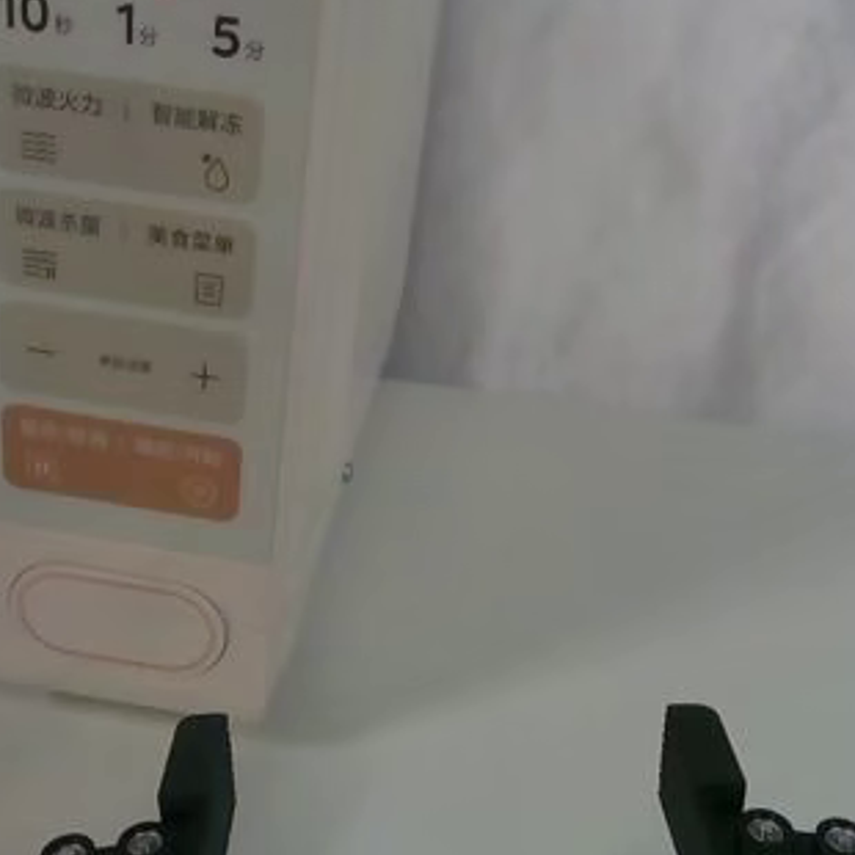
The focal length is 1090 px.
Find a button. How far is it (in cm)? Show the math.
Position in the image: (111, 621)
Endpoints: (11, 602), (226, 638)
Span in the image = √((226 − 11)² + (638 − 602)²) = 218 px
Physical span ≈ 5.7 cm
Distance from the camera = focal length × physical span ÷ span in the image = 1090 × 5.7 ÷ 218 = 28.5 cm
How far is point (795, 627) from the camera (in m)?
0.38
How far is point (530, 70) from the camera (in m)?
0.55
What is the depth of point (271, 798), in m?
0.28
